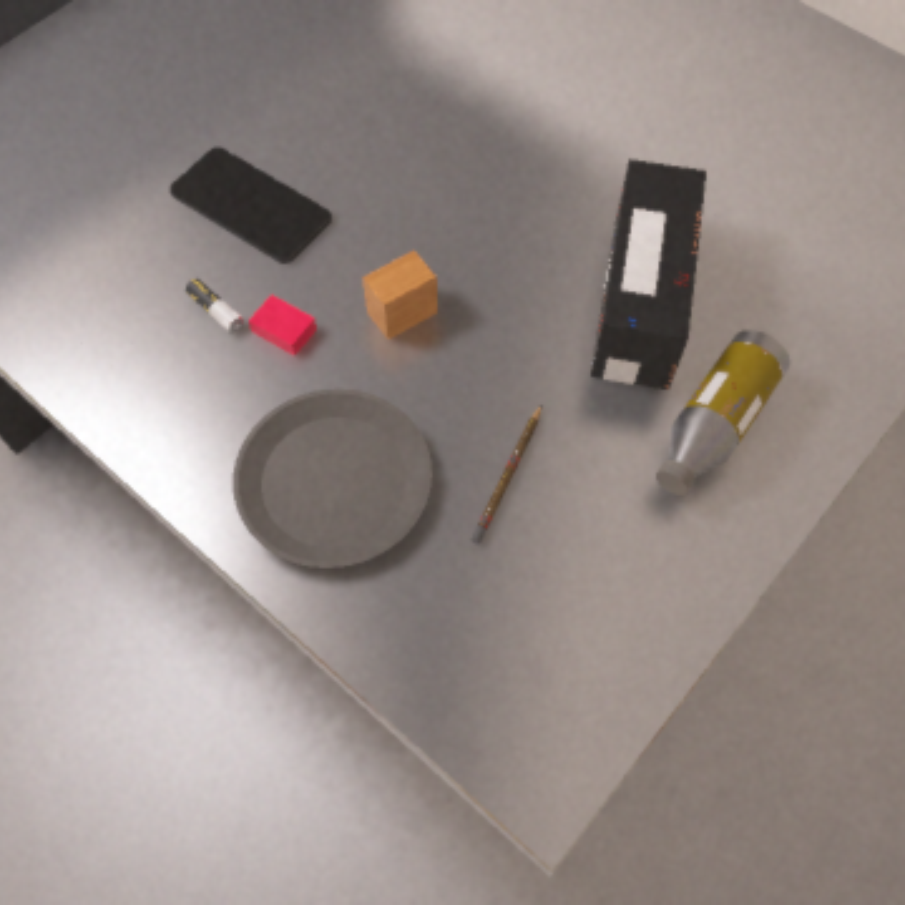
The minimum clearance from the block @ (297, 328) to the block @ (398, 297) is 0.050 meters.
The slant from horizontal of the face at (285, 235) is 0 deg.
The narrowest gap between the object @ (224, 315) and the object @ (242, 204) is 0.065 meters.
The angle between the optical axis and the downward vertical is 27 deg.
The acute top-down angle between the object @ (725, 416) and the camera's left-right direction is 54 deg.
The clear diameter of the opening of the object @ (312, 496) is 0.161 meters.
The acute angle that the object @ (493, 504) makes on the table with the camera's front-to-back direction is 25 deg.
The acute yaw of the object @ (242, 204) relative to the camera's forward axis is 54 deg.
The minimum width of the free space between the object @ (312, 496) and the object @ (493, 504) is 0.047 meters.
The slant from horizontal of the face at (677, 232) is 0 deg.
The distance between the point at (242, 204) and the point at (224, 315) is 0.142 meters.
